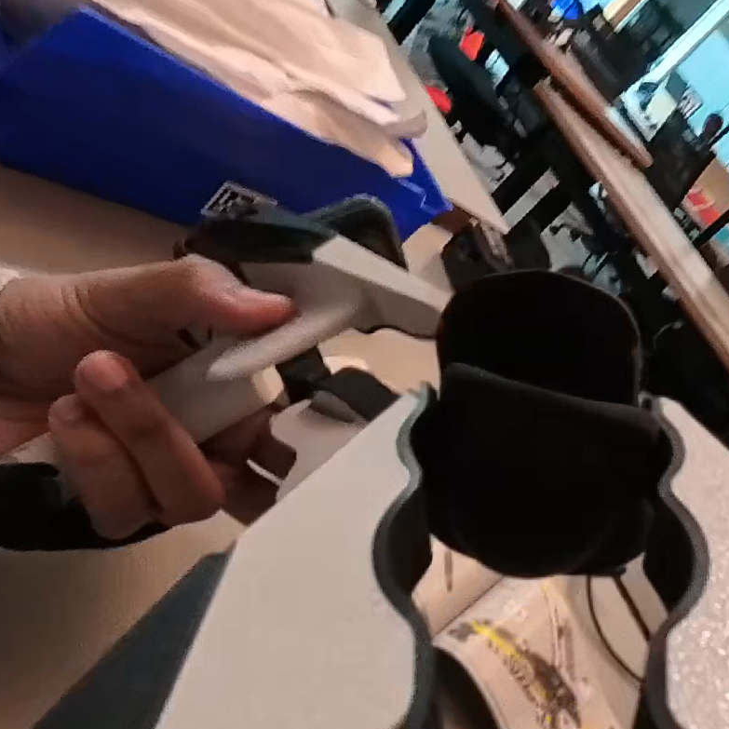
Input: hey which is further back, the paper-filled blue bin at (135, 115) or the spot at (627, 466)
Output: The paper-filled blue bin at (135, 115).
